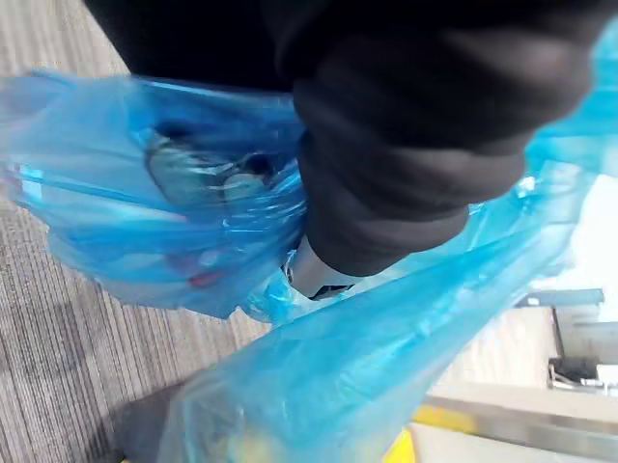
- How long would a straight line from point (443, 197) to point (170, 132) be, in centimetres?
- ~10 cm
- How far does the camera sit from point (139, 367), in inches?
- ~20 in
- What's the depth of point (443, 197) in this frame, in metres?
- ~0.07 m
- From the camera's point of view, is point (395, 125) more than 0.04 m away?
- yep
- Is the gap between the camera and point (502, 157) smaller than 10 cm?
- yep
